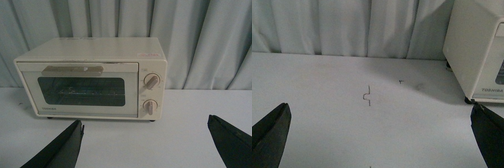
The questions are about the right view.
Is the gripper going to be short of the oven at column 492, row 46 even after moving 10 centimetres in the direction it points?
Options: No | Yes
Yes
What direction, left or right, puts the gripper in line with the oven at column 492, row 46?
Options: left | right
right
